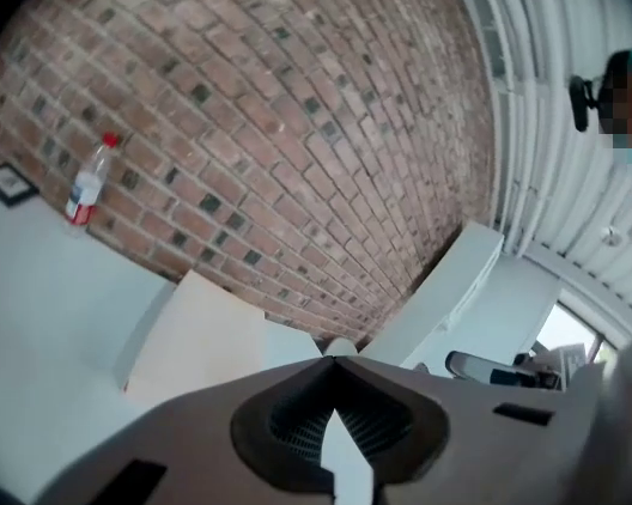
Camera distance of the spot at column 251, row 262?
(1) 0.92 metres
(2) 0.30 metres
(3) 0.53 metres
(3) 0.53 metres
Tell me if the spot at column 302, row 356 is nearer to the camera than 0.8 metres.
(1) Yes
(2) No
(1) Yes
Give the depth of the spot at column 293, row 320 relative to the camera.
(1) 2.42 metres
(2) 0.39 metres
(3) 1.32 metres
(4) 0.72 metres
(4) 0.72 metres
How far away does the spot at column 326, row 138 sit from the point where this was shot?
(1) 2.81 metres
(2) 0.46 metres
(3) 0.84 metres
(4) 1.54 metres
(2) 0.46 metres
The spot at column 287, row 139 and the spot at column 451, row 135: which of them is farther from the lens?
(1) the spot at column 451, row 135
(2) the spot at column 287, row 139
(1) the spot at column 451, row 135
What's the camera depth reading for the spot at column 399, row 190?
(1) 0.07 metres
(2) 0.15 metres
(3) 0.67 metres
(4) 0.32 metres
(3) 0.67 metres
